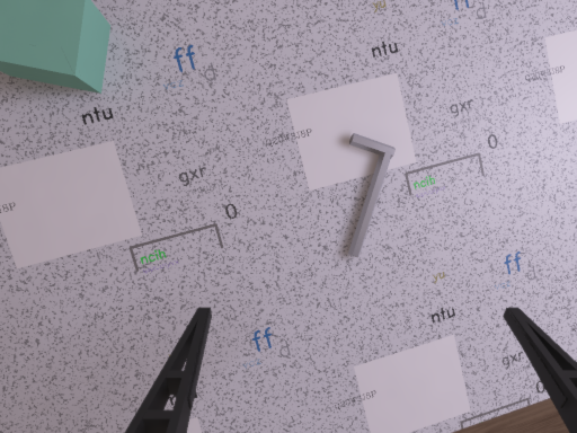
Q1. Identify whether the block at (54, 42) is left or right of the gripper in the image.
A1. Left

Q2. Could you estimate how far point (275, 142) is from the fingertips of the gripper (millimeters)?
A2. 108 millimeters

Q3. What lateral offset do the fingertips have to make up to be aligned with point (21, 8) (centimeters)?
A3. 13.5 centimeters left

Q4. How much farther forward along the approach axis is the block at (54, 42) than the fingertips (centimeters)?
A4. 7.6 centimeters

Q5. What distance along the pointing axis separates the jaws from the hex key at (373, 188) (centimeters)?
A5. 9.0 centimeters

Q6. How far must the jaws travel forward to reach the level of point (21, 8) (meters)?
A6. 0.081 meters

